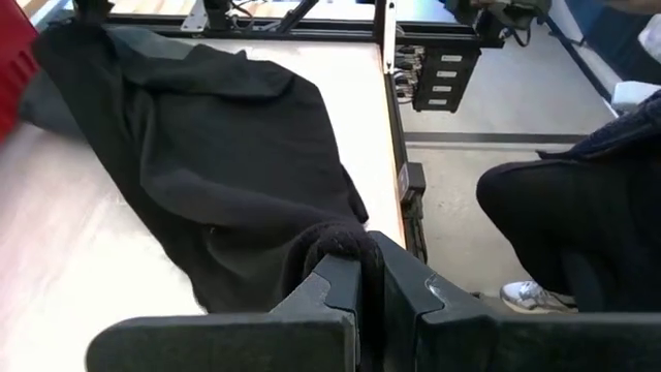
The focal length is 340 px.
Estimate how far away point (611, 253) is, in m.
0.677
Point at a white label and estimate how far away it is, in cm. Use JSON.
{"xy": [441, 73], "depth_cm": 86.0}
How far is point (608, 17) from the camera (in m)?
2.250
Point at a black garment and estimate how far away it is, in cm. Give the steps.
Pixel: (205, 124)
Endpoints: (122, 193), (299, 76)
Size in the image = sqrt((299 - 122)^2 + (193 - 76)^2) = 212 px
True size: about 33.5 cm
Distance = focal length * true size / size in the image = 340 * 33.5 / 212 = 53.7 cm
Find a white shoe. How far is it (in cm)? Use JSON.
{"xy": [527, 298], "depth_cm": 106.1}
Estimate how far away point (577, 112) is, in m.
2.057
